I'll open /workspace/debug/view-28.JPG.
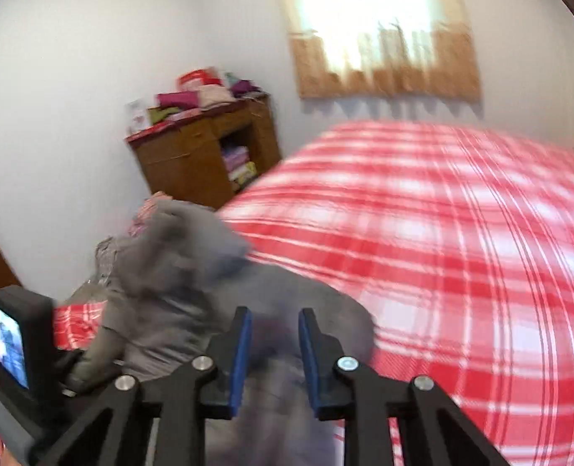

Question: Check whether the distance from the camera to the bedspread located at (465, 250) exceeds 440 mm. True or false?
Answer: false

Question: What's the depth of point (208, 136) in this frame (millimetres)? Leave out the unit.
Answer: 1551

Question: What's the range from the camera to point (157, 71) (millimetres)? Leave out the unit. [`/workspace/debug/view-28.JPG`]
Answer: 1606

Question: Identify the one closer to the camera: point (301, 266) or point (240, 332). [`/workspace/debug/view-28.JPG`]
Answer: point (240, 332)

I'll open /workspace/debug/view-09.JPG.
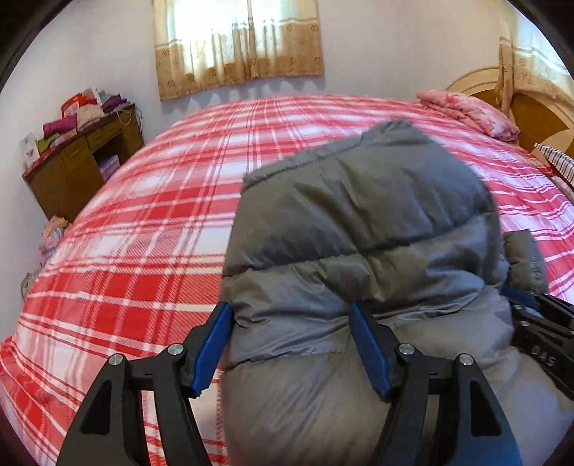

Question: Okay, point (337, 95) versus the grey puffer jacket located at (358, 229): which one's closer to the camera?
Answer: grey puffer jacket located at (358, 229)

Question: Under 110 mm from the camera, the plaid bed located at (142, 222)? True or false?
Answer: false

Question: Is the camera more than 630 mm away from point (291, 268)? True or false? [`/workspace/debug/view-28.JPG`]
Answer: false

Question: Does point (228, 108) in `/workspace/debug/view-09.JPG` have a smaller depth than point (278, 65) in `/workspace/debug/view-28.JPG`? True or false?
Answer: true

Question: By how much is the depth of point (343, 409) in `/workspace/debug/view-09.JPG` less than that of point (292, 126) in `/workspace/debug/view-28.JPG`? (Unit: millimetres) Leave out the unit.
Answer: 2164

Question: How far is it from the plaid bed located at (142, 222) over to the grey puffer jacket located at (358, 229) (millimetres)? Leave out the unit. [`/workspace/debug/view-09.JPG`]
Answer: 275

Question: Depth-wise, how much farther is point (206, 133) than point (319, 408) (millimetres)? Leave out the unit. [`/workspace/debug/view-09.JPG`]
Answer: 460

